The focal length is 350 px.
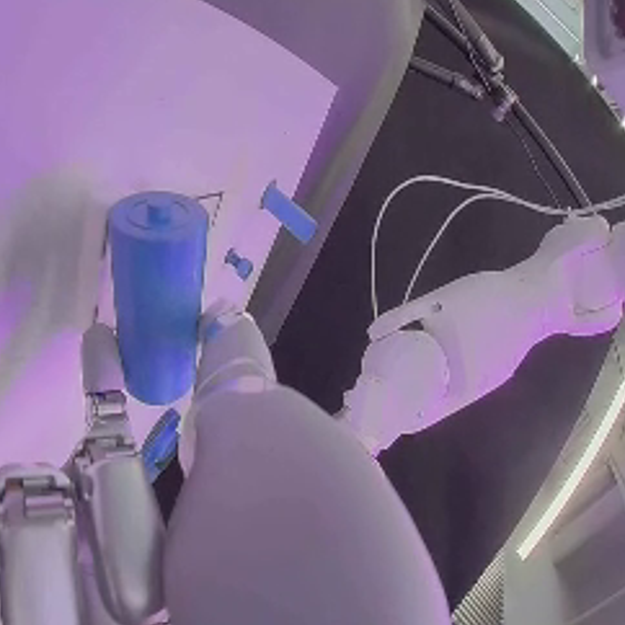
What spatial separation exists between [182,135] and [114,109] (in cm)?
4.4

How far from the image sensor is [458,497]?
1025mm

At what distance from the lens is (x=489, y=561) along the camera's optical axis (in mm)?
1046

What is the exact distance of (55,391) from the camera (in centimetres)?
13.2

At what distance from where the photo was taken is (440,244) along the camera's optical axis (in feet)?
2.52

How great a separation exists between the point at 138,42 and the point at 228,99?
2.76 inches

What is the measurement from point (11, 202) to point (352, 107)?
40.1 centimetres

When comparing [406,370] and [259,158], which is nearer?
[259,158]

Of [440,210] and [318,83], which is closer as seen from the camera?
[318,83]

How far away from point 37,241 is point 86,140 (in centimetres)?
3.2

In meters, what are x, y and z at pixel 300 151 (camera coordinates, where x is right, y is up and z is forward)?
(-0.005, 0.113, 0.306)

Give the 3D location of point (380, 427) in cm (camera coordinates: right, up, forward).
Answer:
(6.9, -8.5, 33.6)

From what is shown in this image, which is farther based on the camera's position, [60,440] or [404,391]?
[404,391]

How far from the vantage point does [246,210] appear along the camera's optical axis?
0.26 metres

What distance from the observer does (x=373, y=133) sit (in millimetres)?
648

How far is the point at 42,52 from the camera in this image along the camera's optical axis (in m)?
0.07

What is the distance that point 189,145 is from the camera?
154 mm
